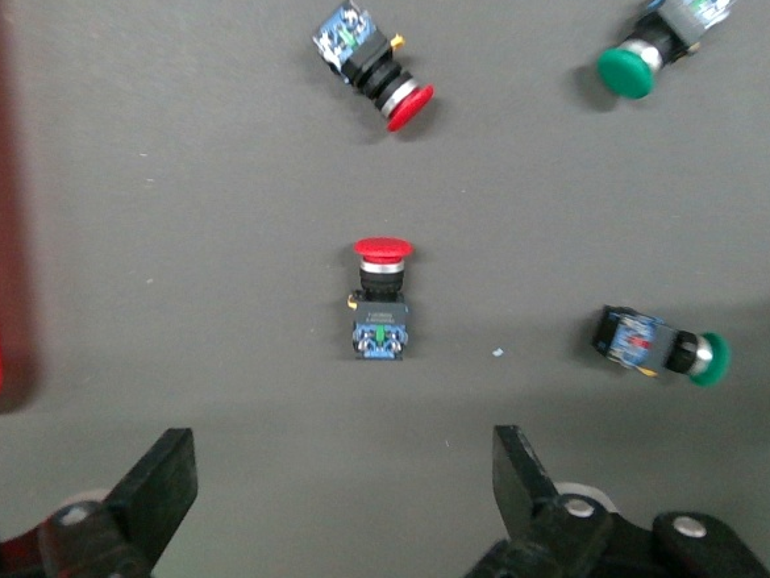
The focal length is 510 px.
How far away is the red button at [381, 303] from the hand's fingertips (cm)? 17.4 centimeters.
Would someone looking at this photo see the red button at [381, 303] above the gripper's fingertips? Yes.
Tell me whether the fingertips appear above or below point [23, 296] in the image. Below.
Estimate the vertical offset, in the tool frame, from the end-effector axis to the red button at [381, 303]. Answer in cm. 2.4 centimeters up.
